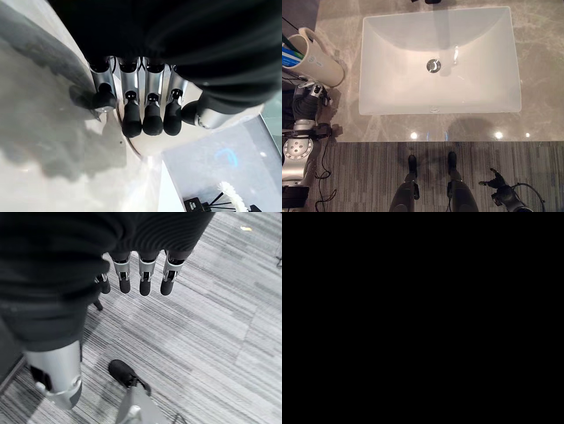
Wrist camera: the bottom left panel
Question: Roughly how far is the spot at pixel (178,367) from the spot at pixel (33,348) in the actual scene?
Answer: About 54.5 cm.

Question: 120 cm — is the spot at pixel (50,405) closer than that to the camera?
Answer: Yes.

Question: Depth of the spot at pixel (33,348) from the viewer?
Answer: About 6.7 cm.

